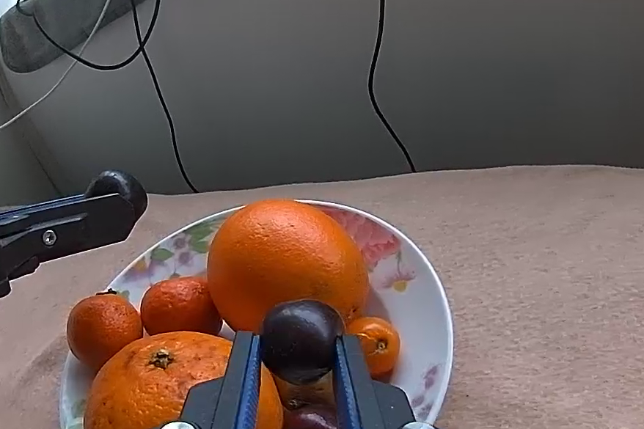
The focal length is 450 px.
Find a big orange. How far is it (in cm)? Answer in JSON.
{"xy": [286, 263], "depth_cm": 17.1}
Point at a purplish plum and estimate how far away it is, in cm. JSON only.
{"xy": [300, 340], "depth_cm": 11.6}
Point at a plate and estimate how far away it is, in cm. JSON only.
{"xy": [425, 298], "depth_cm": 18.0}
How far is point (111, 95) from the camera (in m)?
0.471
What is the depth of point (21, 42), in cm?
44.7
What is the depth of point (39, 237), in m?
0.133
